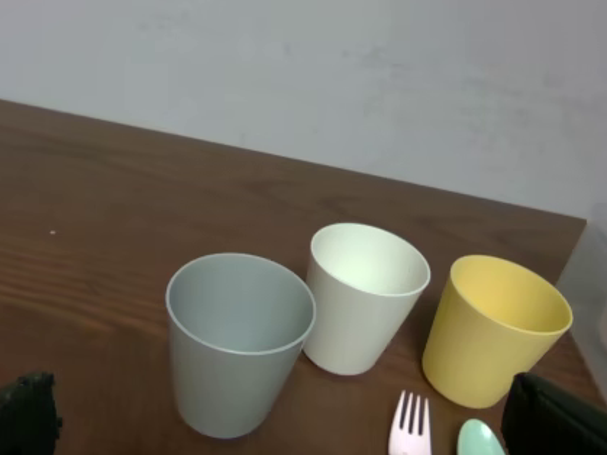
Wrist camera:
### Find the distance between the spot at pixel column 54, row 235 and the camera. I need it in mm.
About 379 millimeters.

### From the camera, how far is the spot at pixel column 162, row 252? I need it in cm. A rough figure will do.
About 39 centimeters.

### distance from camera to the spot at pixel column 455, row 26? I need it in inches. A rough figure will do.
About 21 inches.

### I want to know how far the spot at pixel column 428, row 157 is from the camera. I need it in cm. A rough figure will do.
About 61 centimeters.

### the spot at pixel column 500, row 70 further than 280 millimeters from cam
Yes.

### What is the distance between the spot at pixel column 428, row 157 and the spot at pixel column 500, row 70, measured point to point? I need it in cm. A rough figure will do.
About 13 centimeters.

